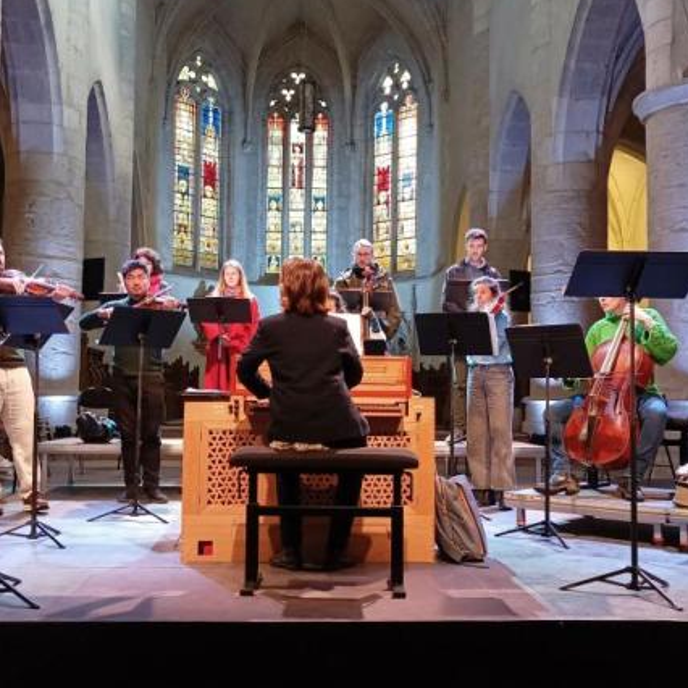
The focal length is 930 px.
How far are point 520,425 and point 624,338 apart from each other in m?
9.31

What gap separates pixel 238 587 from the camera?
4477mm

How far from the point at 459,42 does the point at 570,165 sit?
8851mm

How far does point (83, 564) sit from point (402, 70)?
22.6 m

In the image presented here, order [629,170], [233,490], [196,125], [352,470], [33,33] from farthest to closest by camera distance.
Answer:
[196,125] > [629,170] > [33,33] > [233,490] > [352,470]

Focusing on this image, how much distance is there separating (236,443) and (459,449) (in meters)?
3.42

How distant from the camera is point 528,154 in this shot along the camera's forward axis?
17.2 meters

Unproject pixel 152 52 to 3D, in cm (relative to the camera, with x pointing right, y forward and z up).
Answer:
(-468, 2275, 713)

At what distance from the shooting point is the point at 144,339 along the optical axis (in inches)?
252

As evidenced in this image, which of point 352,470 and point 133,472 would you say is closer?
point 352,470

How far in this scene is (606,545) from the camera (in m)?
6.00

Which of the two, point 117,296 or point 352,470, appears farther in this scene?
point 117,296

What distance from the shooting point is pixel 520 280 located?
1462cm

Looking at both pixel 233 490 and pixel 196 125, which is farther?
pixel 196 125

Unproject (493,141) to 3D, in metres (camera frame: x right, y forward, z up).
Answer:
(2.75, 17.23, 3.73)

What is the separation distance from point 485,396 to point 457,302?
1.31 meters

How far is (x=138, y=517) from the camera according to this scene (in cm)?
682

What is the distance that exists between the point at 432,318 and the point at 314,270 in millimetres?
1747

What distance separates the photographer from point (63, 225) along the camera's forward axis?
12.8 metres

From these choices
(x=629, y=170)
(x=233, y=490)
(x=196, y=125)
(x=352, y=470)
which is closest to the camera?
(x=352, y=470)

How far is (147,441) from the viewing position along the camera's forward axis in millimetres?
7187

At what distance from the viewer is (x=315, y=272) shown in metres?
4.70

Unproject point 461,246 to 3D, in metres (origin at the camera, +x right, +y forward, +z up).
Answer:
(2.64, 21.13, 2.20)
